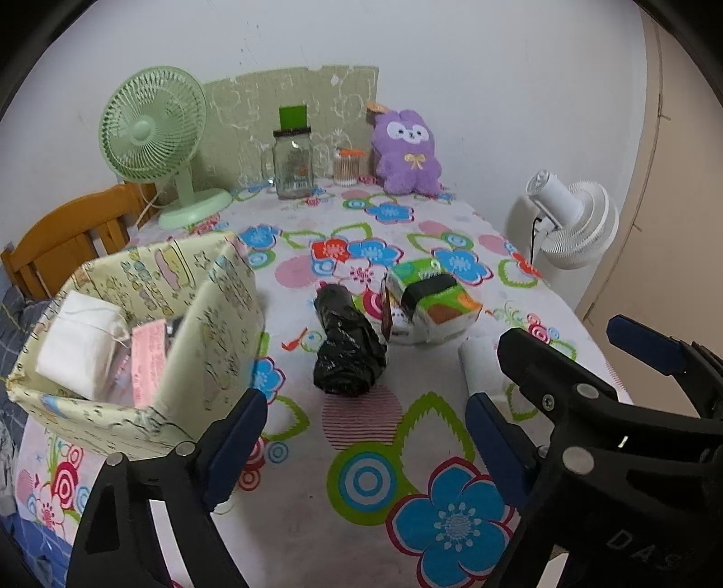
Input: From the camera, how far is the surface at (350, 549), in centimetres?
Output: 12.1 cm
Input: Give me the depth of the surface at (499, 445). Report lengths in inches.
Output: 2.9 in
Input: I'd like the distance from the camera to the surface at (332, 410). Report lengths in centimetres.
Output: 19.3 cm
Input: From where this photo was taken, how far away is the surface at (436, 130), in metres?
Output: 0.554 m
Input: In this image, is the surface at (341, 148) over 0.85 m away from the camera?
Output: No
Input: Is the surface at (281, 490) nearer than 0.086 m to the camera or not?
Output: No
